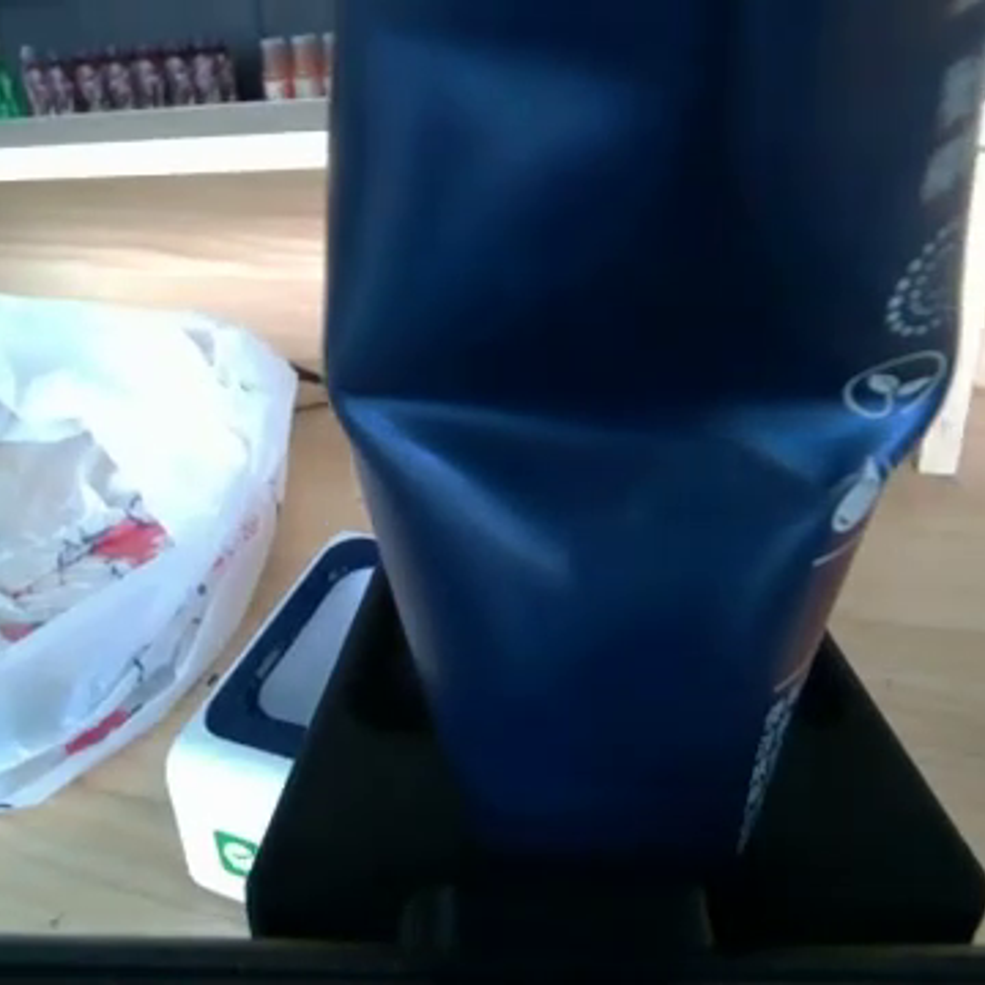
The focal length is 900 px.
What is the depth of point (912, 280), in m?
0.047
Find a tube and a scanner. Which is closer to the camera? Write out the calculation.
Tube: at (641, 411), depth: about 5.0 cm
Scanner: at (272, 726), depth: about 26.3 cm
Comparison: 5.0 < 26.3
Answer: tube
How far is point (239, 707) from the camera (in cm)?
26.9
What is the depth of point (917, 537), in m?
0.411
